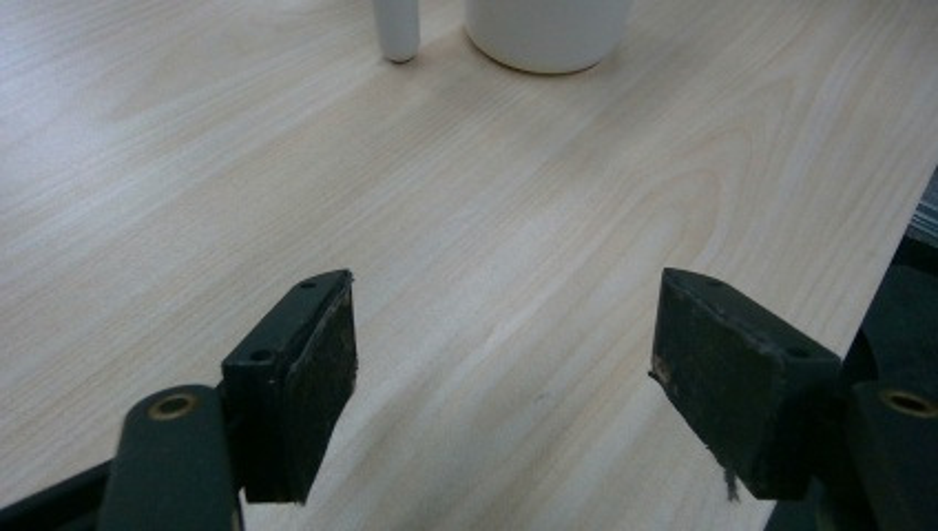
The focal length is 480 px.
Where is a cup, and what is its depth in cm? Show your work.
Location: (547, 27)
Edges: (467, 37), (620, 37)
Span in the image = 620 − 467 = 153 px
True span ≈ 6.4 cm
Depth = focal length × true span ÷ span in the image = 480 × 6.4 ÷ 153 = 20.1 cm
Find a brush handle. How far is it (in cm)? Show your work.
Location: (397, 27)
Edges: (379, 32), (419, 32)
Span in the image = 419 − 379 = 40 px
True span ≈ 1.6 cm
Depth = focal length × true span ÷ span in the image = 480 × 1.6 ÷ 40 = 19.2 cm
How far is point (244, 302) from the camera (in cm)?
14.1
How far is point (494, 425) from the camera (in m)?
0.125
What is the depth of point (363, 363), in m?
0.132
